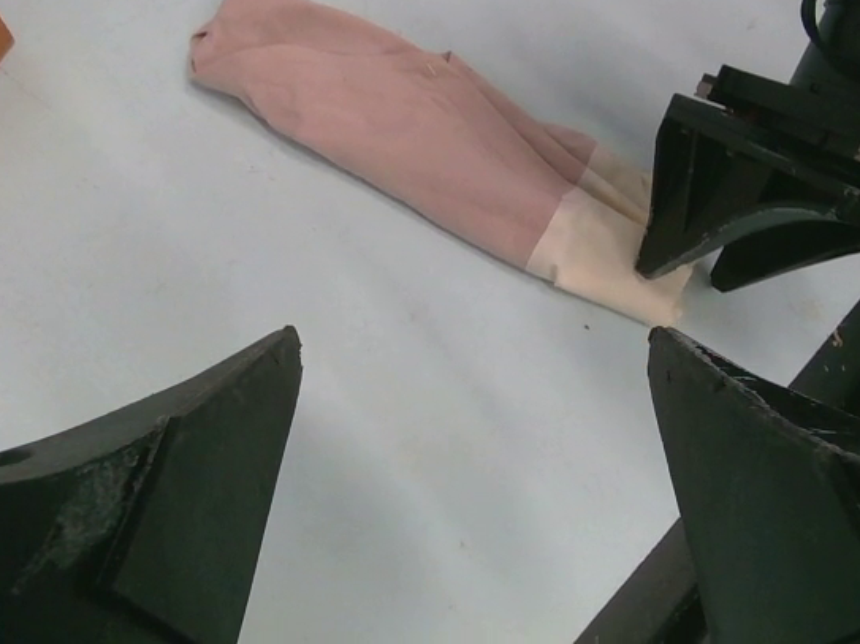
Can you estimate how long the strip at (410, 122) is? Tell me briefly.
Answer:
The actual length of the strip at (410, 122) is close to 29.0 centimetres.
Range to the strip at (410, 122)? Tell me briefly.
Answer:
The camera is separated from the strip at (410, 122) by 32.0 centimetres.
